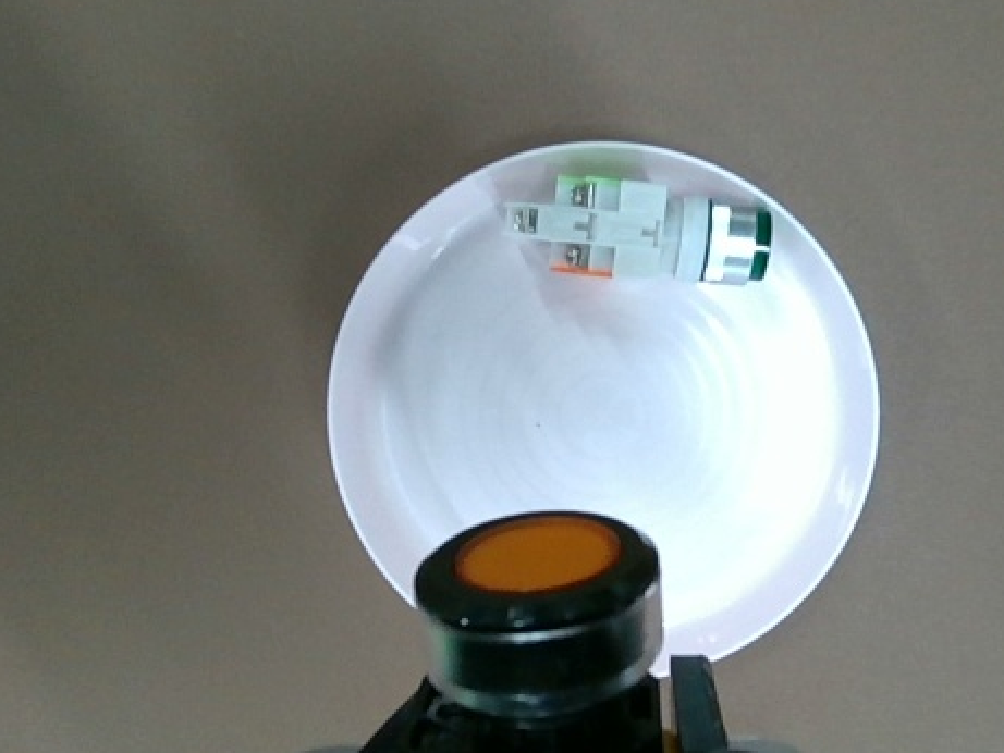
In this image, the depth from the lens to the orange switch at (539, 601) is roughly 11 centimeters.
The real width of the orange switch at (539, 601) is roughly 3 centimeters.
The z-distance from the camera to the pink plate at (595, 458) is 30 centimeters.
